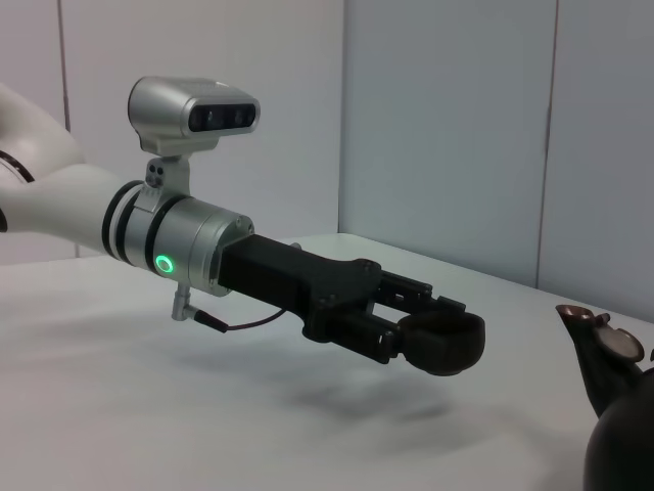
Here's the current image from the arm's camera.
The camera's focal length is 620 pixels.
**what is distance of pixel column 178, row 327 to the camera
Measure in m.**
The z-distance from the camera to pixel column 178, row 327 is 0.549 metres.

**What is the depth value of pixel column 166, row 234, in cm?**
Looking through the camera, pixel column 166, row 234 is about 40.9 centimetres away.

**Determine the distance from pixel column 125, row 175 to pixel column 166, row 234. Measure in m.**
As the crow flies, pixel column 125, row 175 to pixel column 166, row 234 is 0.440 metres.

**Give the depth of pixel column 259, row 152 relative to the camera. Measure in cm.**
Relative to the camera, pixel column 259, row 152 sits at a depth of 90.5 centimetres.

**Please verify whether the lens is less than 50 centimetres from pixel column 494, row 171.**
No

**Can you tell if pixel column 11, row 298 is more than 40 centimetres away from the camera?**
Yes

